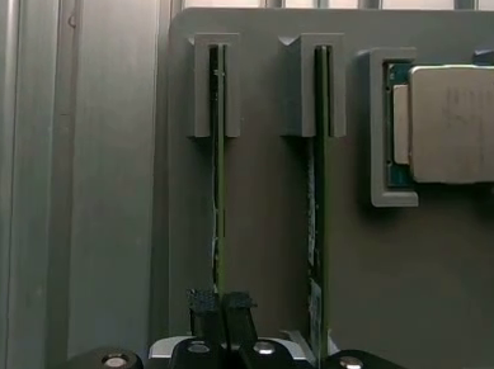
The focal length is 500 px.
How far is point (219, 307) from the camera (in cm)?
12.9
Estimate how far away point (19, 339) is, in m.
0.19
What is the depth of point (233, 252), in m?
0.19
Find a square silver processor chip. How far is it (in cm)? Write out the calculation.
Pixel: (460, 105)
Edge pixels: (460, 65), (460, 183)
Span in pixels = 183 − 65 = 118 px
Real span ≈ 4.3 cm
Distance = focal length × real span / span in pixels = 500 × 4.3 / 118 = 18.2 cm
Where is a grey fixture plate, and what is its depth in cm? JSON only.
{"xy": [448, 283], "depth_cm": 19.3}
